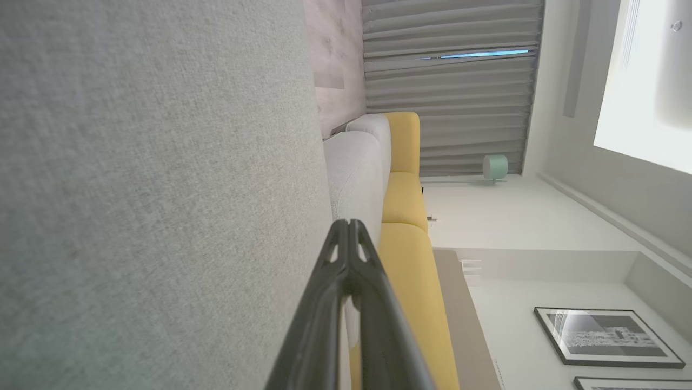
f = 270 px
What's the z-distance of point (451, 235) from the camera?
2.16 m
I want the one farther from the camera, point (560, 112) or point (160, 305).
point (560, 112)
I'd like to know the distance between point (160, 305) and point (579, 370).
1.93 m
Need to know the nearer one: point (591, 256) or point (206, 207).
point (206, 207)
Does point (579, 370) appear closer to the camera than point (234, 158) in this picture?
no
Estimate, in the real 3D scene, the distance from point (234, 158) to point (560, 112).
4.01 m
